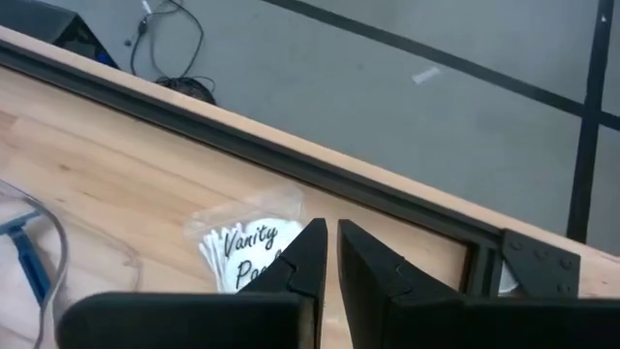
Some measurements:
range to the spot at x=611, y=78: 140 centimeters
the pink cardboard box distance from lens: not found
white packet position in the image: x=240, y=253
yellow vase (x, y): not in frame
